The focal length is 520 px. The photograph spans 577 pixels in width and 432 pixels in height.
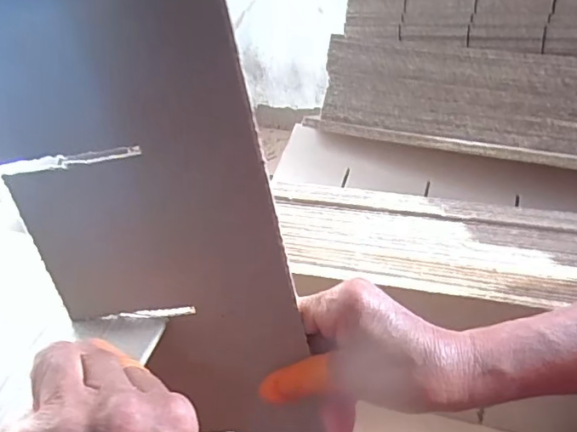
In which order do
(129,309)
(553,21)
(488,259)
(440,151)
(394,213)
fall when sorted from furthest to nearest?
(553,21) → (440,151) → (394,213) → (488,259) → (129,309)

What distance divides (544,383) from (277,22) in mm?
905

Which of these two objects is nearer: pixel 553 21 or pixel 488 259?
pixel 488 259

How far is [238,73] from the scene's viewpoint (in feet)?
0.766

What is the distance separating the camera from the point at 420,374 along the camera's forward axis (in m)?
0.273

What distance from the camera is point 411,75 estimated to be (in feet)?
2.040

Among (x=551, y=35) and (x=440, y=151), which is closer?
(x=440, y=151)

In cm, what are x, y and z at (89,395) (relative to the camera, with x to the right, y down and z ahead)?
(-7.8, 7.1, 21.3)

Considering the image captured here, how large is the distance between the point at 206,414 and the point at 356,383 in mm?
107

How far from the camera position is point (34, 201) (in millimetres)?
273

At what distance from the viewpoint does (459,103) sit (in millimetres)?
602

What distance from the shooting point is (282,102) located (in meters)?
1.020

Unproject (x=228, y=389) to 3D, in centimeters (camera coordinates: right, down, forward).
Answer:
(-3.6, 10.5, 32.3)

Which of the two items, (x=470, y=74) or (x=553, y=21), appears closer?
(x=470, y=74)

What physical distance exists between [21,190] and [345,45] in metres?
0.481

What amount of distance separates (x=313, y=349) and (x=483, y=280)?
0.606ft

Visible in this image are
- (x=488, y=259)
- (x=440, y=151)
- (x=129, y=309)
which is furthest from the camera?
(x=440, y=151)

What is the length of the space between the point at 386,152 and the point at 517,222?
6.98 inches

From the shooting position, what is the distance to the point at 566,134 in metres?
0.557

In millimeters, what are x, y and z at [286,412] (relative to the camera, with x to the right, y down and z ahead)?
(-1, 122, 328)

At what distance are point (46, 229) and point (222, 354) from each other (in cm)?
12.0

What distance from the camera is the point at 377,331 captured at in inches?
10.99

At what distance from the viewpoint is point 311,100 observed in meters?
1.003
